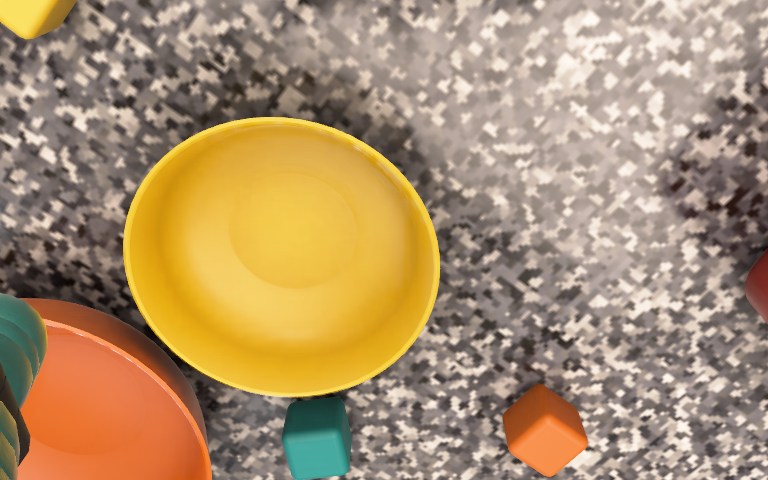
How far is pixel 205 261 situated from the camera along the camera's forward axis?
31.1cm

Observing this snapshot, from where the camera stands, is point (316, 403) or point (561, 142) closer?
point (561, 142)

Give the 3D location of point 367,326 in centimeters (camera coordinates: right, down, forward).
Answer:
(-0.7, 3.7, 31.5)

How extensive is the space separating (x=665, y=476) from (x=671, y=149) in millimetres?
176

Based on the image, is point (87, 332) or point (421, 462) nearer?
point (87, 332)

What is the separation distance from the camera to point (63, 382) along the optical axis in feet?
1.131

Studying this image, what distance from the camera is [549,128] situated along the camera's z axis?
295mm

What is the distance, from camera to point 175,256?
0.996ft

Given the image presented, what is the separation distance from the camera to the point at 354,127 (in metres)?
0.296

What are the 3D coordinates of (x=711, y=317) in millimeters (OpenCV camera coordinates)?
(148, 35, 332)

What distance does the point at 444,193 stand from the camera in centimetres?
30.8

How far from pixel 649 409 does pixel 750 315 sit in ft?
0.213

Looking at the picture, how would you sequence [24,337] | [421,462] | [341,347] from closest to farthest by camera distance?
[24,337] < [341,347] < [421,462]

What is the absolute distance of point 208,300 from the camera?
0.315m

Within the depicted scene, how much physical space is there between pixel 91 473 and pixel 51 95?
0.619ft

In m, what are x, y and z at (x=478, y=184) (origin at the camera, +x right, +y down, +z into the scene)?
(0.039, -0.023, 0.306)

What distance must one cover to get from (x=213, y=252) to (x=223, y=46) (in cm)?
8.5

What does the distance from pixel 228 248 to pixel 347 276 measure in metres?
0.052

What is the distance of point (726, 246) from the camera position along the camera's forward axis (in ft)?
1.038

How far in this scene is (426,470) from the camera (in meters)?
0.374

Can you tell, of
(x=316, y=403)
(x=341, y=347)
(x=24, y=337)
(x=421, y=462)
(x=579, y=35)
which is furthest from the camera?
(x=421, y=462)

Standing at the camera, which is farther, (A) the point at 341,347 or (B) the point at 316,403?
(B) the point at 316,403

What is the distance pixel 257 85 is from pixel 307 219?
2.28 inches
